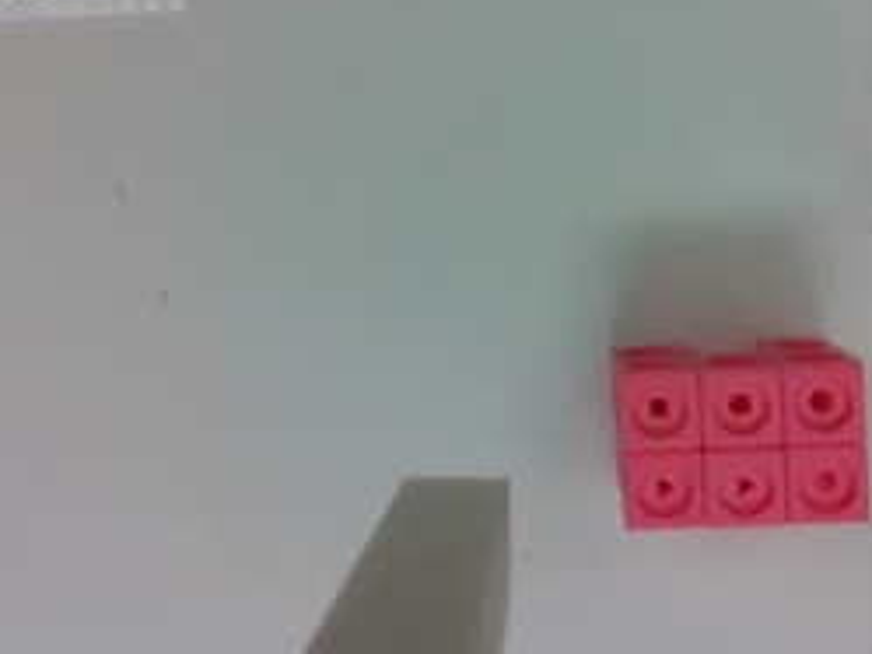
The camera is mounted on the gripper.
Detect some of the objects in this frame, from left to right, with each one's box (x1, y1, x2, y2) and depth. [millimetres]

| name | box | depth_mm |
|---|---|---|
| pink linking cube block | [613, 346, 700, 451] | 259 |
| pink linking cube block | [620, 451, 704, 532] | 261 |
| pink linking cube block | [700, 353, 784, 448] | 260 |
| pink linking cube block | [704, 448, 788, 528] | 261 |
| pink linking cube block | [756, 339, 865, 444] | 258 |
| pink linking cube block | [788, 444, 872, 525] | 263 |

